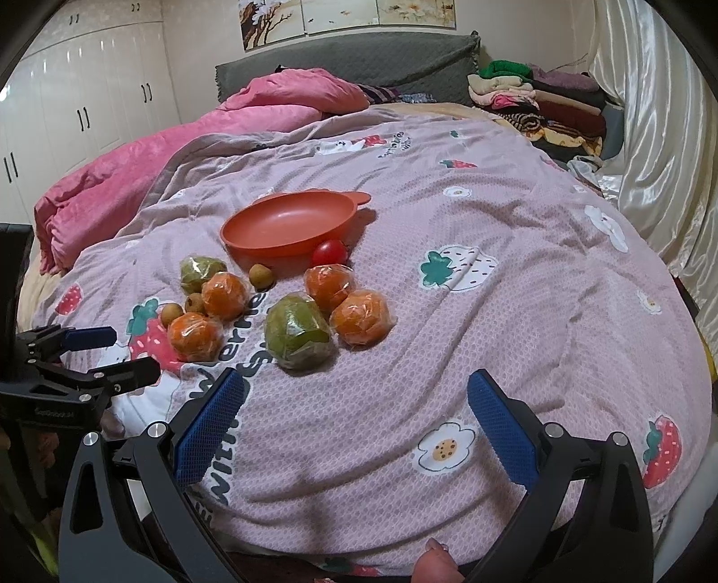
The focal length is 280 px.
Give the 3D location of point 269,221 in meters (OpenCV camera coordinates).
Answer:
(-0.104, -0.089, 0.314)

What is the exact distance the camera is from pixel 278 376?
6.71 inches

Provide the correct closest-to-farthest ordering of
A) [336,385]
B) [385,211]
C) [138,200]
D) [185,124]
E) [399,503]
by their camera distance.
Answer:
[399,503]
[336,385]
[385,211]
[138,200]
[185,124]

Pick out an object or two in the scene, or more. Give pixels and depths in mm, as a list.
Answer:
- green fruit (296,334): 163 mm

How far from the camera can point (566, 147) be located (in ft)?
3.45

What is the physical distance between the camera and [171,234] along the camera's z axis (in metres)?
0.34

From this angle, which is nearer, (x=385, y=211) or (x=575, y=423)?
(x=575, y=423)

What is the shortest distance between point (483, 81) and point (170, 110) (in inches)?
110.45

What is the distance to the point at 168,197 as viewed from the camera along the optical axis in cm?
42.7

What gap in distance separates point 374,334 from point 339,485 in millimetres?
98

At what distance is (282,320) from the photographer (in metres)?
0.17

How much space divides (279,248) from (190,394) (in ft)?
0.46

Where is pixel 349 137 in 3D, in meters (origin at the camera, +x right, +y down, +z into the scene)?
(-0.016, -0.402, 0.617)

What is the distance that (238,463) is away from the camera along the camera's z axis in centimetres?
13.6

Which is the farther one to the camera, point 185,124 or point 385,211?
point 185,124

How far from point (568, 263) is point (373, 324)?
0.21 meters

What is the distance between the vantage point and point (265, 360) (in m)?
0.19

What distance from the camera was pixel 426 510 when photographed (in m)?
0.11
